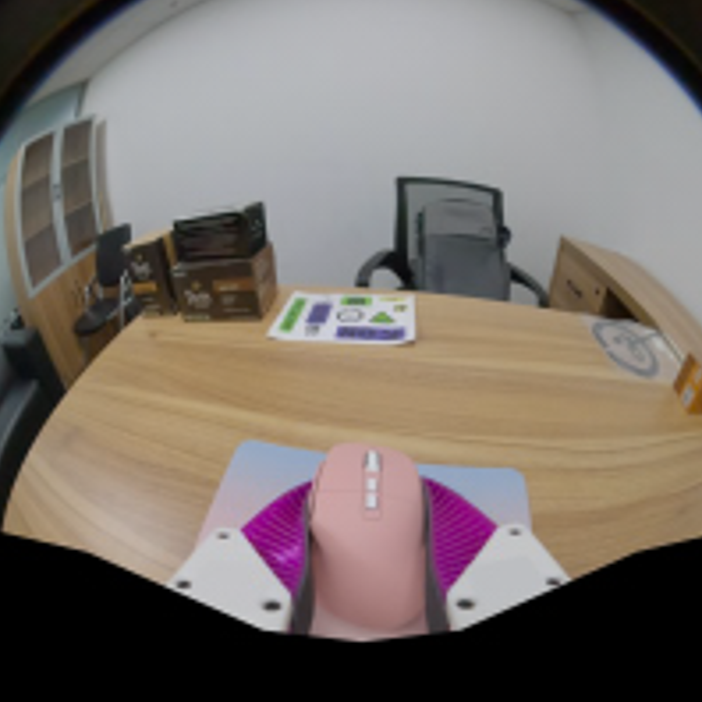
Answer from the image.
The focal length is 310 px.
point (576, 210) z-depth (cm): 119.5
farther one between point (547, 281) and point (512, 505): point (547, 281)
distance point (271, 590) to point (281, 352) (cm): 34.4
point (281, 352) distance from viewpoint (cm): 39.4
